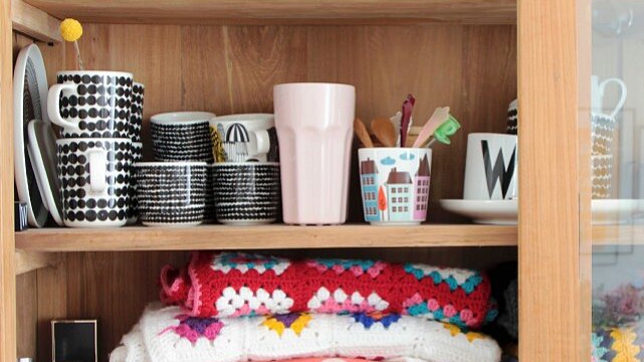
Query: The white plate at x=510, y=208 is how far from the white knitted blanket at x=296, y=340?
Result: 0.27 meters.
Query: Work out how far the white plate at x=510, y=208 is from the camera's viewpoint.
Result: 1.69 meters.
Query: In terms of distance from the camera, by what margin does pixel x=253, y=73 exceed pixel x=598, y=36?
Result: 0.29 meters.
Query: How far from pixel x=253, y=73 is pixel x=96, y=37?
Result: 0.19 meters.
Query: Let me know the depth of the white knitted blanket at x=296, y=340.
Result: 1.73 meters.
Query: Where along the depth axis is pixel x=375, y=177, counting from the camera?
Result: 1.70 meters.
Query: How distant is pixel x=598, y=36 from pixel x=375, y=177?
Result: 0.28 meters.
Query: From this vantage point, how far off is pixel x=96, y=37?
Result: 1.88 meters.
